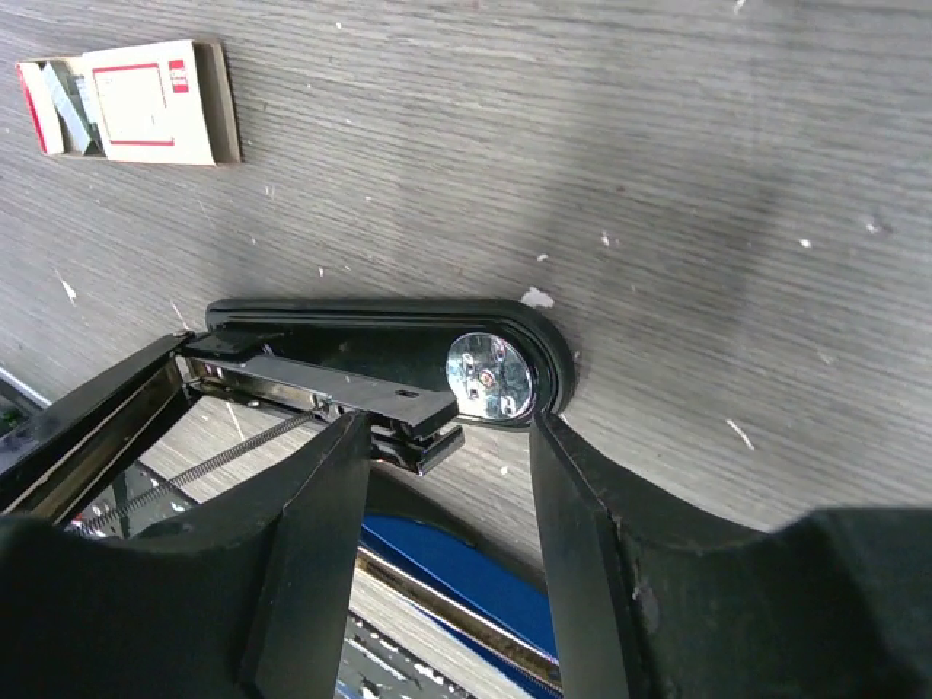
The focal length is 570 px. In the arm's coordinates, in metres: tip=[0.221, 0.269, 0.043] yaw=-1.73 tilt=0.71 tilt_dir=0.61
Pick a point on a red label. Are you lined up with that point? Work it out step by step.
Red label: at (176, 66)
Where the gripper would land, going straight down: (463, 413)
Error right in the picture ≈ -0.116 m
Error up in the picture ≈ 0.092 m
Picture right, in the arm's axes = (cos(yaw), sin(yaw)) = (cos(-1.73), sin(-1.73)) = (-0.159, -0.987)
Picture up, in the arm's axes = (-sin(yaw), cos(yaw)) = (0.987, -0.159)
Move = error right × picture right + error up × picture up = -0.116 × (-0.159, -0.987) + 0.092 × (0.987, -0.159) = (0.109, 0.100) m
New position = tip + move = (0.221, 0.269) + (0.109, 0.100) = (0.330, 0.369) m
Distance to move = √(0.109² + 0.100²) = 0.148 m
Lined up (within 0.02 m)? 0.148 ≥ 0.02, so no
